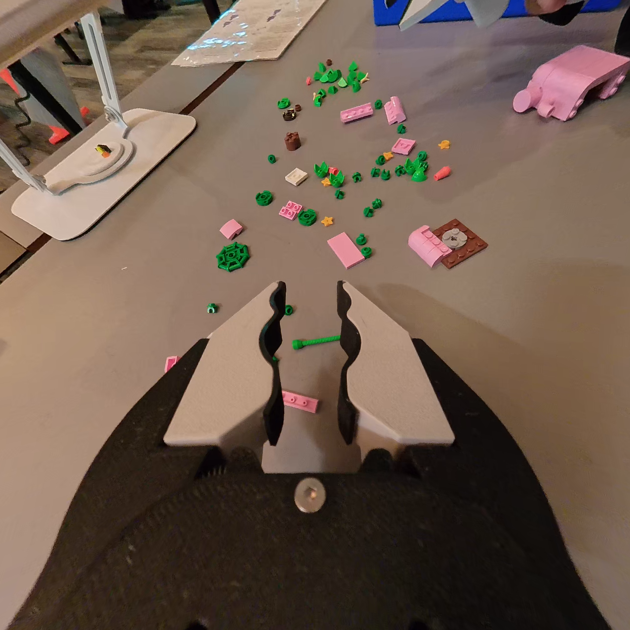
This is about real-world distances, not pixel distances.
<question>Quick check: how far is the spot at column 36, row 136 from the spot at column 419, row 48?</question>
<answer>roughly 134.2 inches</answer>
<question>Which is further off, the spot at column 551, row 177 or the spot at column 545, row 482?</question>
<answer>the spot at column 551, row 177</answer>
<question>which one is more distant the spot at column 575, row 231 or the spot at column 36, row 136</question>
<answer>the spot at column 36, row 136</answer>
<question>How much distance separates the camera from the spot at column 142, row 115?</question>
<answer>roughly 15.0 inches</answer>
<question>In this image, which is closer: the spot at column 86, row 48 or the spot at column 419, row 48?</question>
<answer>the spot at column 419, row 48</answer>
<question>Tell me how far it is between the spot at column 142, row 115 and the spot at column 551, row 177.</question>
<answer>roughly 19.7 inches</answer>
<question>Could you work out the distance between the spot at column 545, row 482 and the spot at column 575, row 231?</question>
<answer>roughly 6.3 inches</answer>
